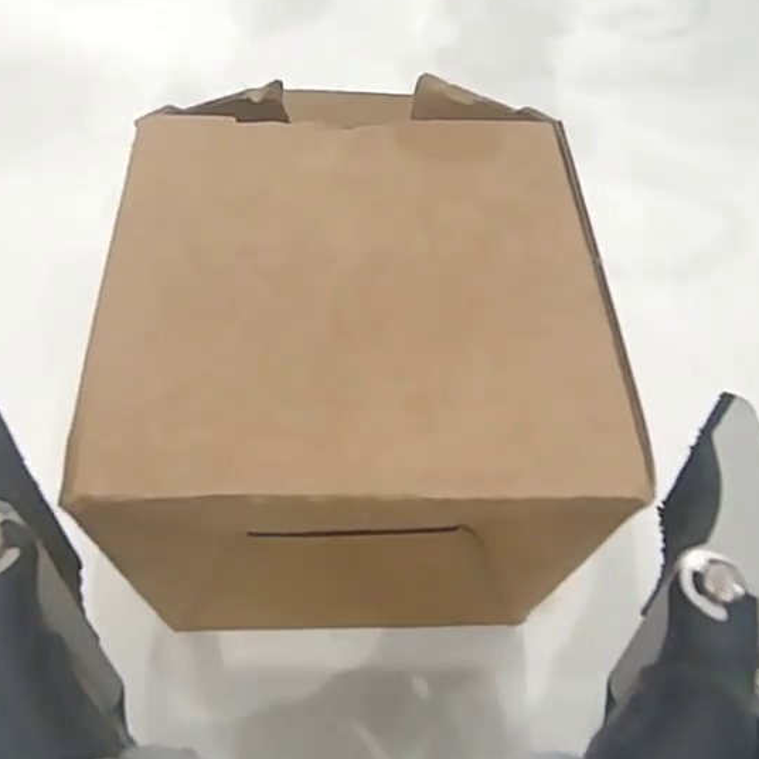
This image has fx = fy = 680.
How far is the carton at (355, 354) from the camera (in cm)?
9.8
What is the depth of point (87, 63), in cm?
27.4
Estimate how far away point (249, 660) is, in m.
0.152
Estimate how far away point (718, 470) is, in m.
0.101
